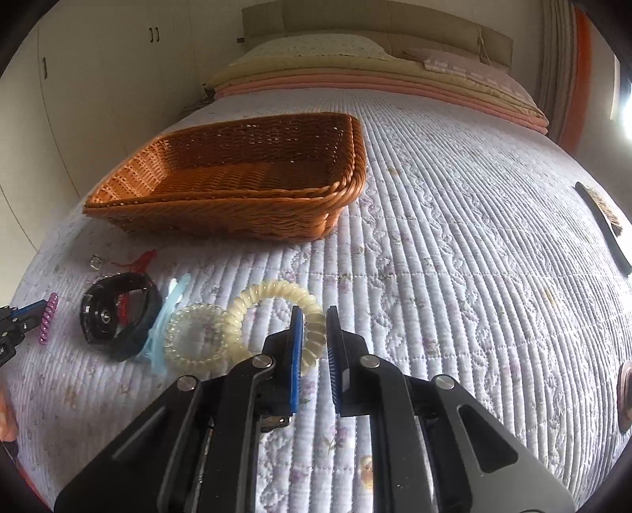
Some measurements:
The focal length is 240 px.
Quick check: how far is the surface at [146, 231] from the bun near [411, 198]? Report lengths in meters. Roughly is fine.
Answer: Not in view.
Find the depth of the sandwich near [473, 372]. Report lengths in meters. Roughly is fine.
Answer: Sandwich not found.
